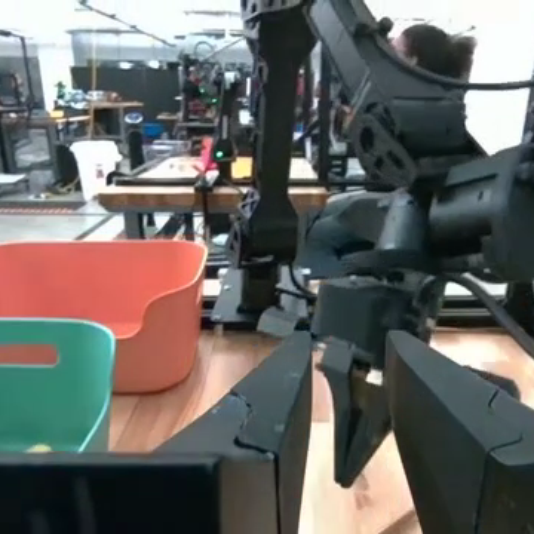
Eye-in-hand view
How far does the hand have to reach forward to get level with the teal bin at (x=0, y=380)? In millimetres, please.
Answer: 254
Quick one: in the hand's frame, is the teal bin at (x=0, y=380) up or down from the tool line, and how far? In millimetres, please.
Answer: down: 172
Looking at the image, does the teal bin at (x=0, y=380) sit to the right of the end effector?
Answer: no
